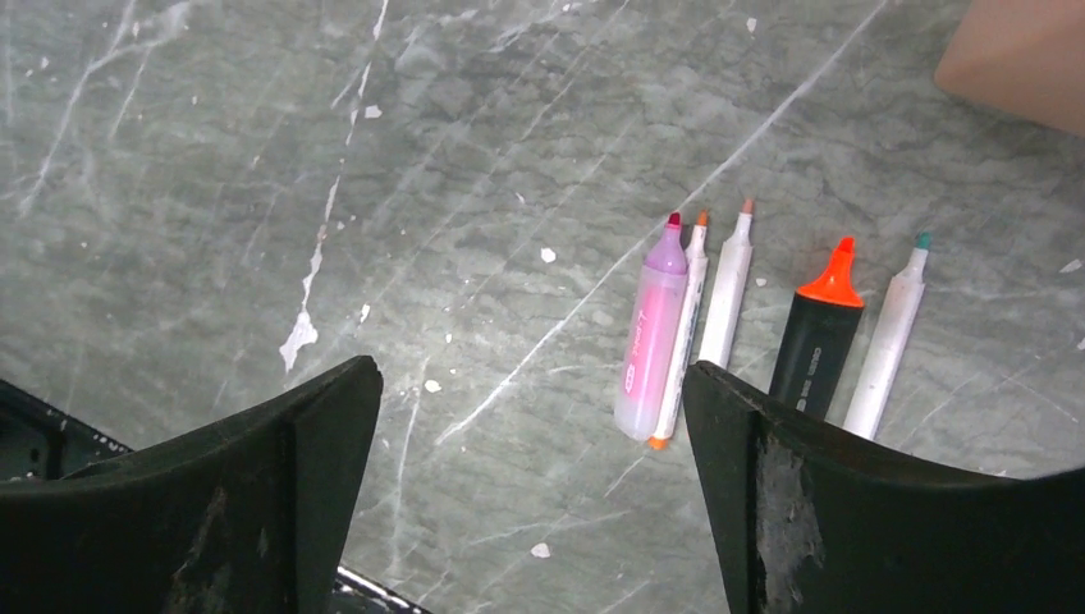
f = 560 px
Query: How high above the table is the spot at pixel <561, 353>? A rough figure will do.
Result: approx. 0 cm
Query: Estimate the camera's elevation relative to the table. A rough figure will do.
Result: approx. 26 cm
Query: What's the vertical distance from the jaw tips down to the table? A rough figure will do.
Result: approx. 12 cm
